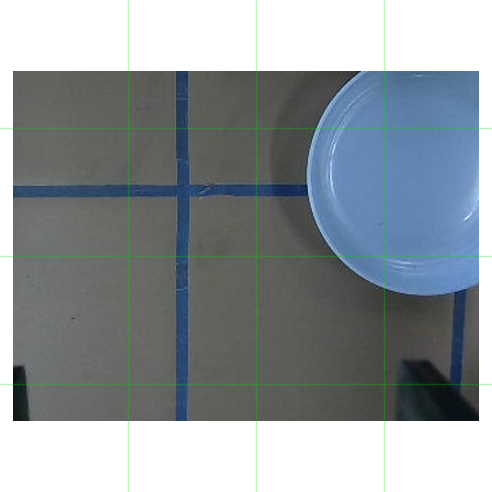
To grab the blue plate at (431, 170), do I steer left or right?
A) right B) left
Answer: A)
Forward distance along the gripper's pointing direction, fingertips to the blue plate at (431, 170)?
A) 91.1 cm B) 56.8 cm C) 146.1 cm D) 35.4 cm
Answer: D)
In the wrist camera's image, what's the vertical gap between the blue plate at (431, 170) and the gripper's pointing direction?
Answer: 0.8 cm up
